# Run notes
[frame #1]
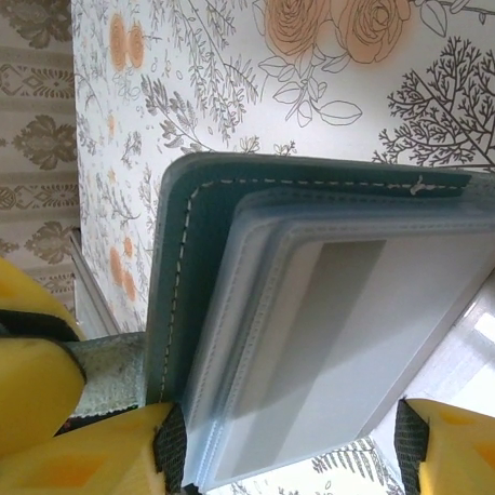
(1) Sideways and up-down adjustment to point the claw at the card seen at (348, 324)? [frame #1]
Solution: 1.2 cm to the right / 2.2 cm up
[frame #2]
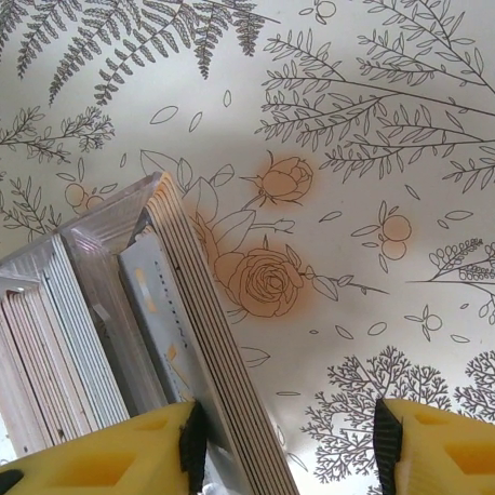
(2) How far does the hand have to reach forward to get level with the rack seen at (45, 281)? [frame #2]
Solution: Around 2.5 cm
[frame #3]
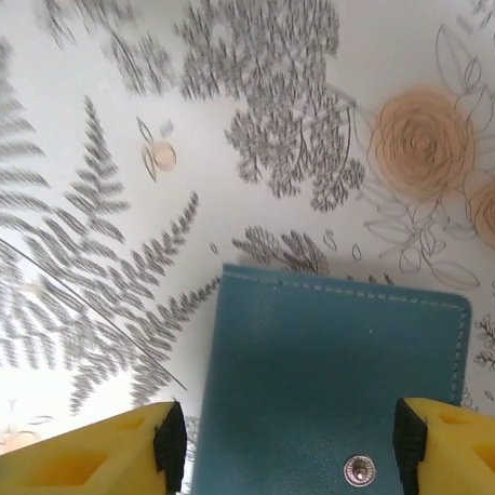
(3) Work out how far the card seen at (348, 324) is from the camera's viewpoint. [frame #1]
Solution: Around 8.9 cm
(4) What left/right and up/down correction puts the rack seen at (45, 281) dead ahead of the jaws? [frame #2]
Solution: 6.2 cm to the left / 2.2 cm up
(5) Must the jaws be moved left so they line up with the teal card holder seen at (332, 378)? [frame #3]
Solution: No
